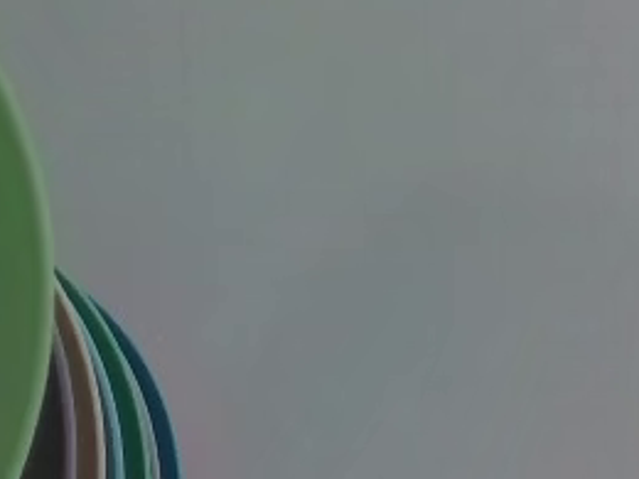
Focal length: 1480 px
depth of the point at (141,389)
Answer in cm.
~54 centimeters
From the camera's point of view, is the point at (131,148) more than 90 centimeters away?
No
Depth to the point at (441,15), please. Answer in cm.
~60 centimeters
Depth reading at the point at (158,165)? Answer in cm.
~59 centimeters
